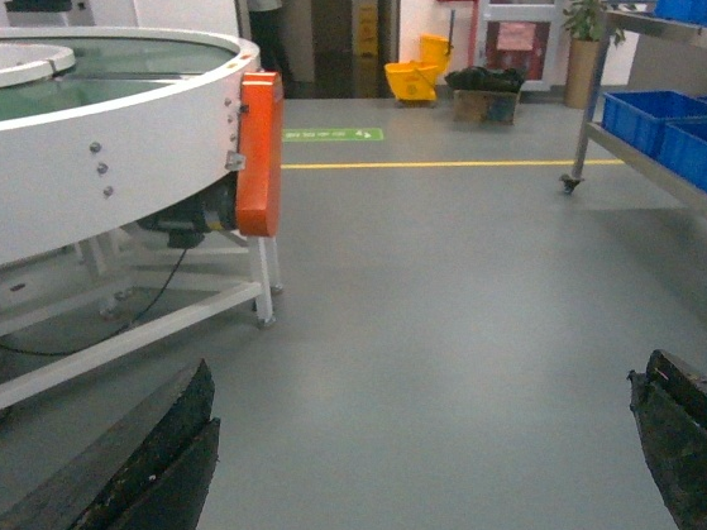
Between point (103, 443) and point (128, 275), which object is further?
point (128, 275)

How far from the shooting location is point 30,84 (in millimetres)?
1373

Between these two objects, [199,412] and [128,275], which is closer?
[199,412]

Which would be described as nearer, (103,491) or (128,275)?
(103,491)

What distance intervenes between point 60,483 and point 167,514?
0.018 m

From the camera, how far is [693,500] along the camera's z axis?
0.082 meters

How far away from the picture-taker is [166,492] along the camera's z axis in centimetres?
8.3

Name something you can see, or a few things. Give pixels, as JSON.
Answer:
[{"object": "potted plant", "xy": [590, 4]}]

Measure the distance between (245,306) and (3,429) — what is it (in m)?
0.752

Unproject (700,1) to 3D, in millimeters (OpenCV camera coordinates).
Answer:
(1325, -1011, 1871)

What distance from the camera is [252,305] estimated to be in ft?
6.025

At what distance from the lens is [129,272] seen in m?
1.727

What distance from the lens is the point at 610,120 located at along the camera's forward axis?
7.526 ft

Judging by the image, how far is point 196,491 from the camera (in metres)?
0.107

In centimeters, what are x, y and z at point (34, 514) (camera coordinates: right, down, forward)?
(-4.2, 3.3, 7.0)

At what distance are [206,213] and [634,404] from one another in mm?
1325

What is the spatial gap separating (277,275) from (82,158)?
3.051ft

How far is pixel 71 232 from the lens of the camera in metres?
0.999
